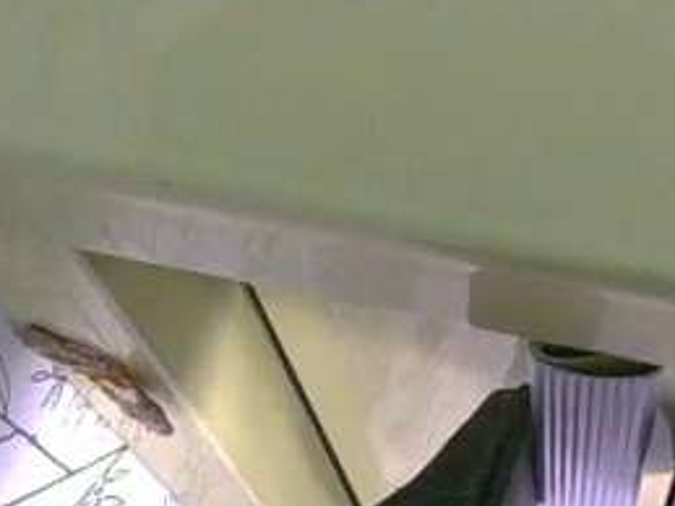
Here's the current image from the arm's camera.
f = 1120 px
the point at (355,413) depth: 19.0 cm
the point at (89,163) vs the point at (282,314) closest: the point at (89,163)
the point at (188,322) distance from lens: 14.3 cm
